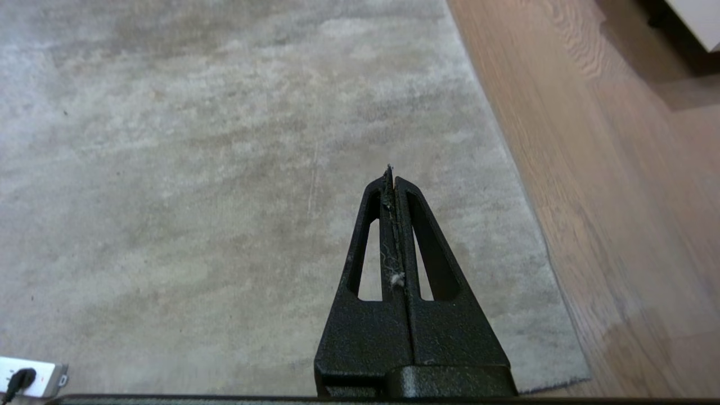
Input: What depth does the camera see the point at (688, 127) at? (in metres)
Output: 0.840 metres
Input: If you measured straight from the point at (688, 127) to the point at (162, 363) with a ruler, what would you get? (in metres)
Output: 1.253 metres
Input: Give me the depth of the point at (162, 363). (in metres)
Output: 0.671 metres
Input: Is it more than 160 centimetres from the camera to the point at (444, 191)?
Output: No
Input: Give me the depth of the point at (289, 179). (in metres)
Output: 0.816 metres
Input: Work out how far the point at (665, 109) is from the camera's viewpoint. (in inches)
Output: 34.0 inches
